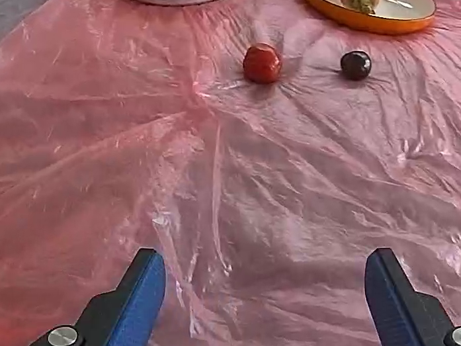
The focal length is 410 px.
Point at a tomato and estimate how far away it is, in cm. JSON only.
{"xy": [260, 64], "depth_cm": 33.0}
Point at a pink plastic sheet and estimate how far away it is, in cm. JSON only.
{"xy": [110, 130], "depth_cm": 27.4}
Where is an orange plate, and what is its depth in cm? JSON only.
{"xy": [419, 10], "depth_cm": 45.3}
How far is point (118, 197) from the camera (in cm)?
24.5
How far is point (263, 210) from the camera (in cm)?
25.1
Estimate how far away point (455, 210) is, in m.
0.262
